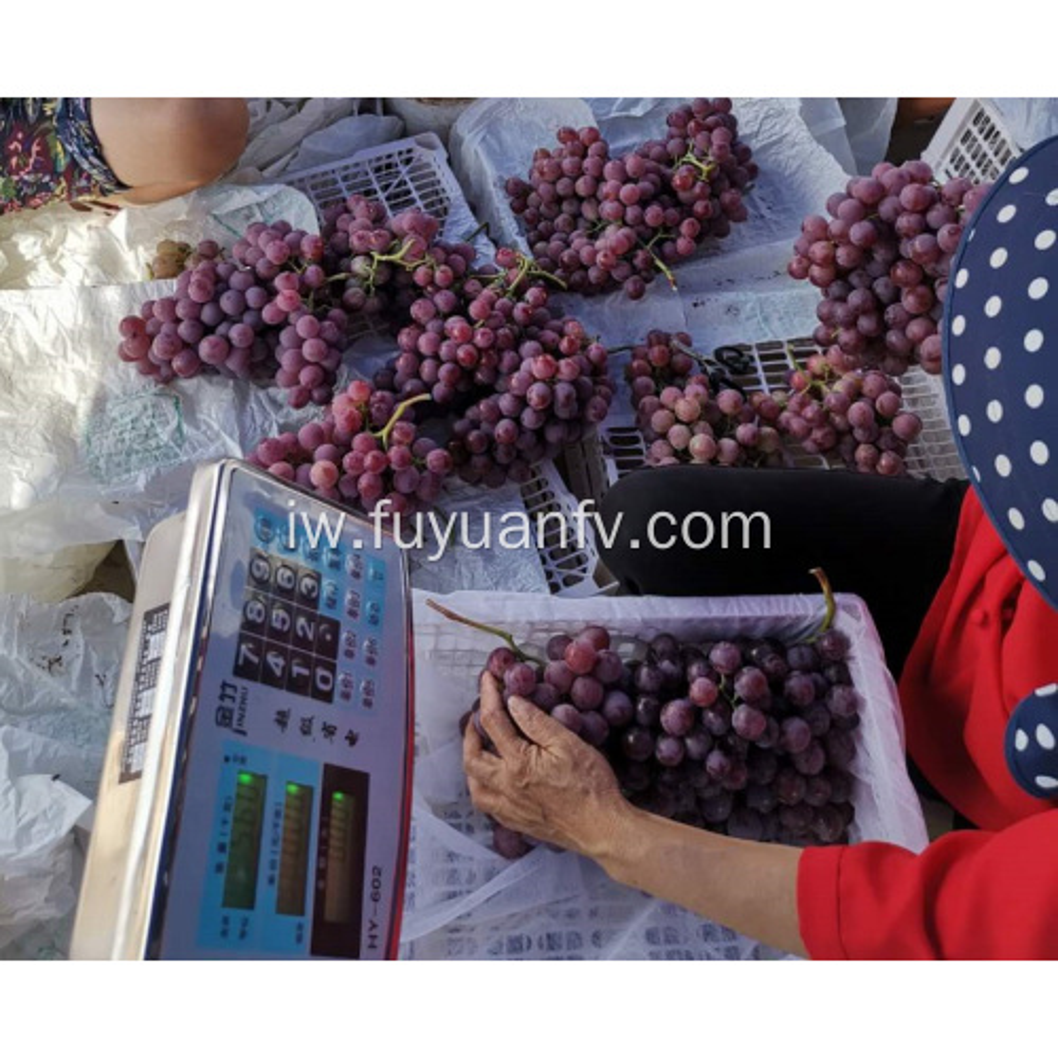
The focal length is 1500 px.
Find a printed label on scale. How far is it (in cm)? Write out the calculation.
Position in the image: (142, 692)
Edge pixels: (128, 781), (159, 606)
Apparent size = √((159 − 128)² + (781 − 606)²) = 178 px
Physical size ≈ 9.6 cm
Distance = focal length × physical size / apparent size = 1500 × 9.6 / 178 = 80.9 cm
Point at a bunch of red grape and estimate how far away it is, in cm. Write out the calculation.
Position in the image: (705, 728)
Edge pixels: (489, 669), (849, 758)
Apparent size = √((849 − 489)² + (758 − 669)²) = 371 px
Physical size ≈ 26.9 cm
Distance = focal length × physical size / apparent size = 1500 × 26.9 / 371 = 108.8 cm
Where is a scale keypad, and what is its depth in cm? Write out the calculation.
Position in the image: (312, 618)
Edge pixels: (269, 513), (345, 707)
Apparent size = √((345 − 269)² + (707 − 513)²) = 208 px
Physical size ≈ 12.2 cm
Distance = focal length × physical size / apparent size = 1500 × 12.2 / 208 = 88.0 cm
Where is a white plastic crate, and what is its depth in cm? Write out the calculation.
Position in the image: (563, 881)
Edge pixels: (411, 860), (889, 678)
Apparent size = √((889 − 411)² + (860 − 678)²) = 511 px
Physical size ≈ 37.3 cm
Distance = focal length × physical size / apparent size = 1500 × 37.3 / 511 = 109.5 cm
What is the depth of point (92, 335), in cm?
132.6
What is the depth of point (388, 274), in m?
1.36
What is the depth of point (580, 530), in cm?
131.8
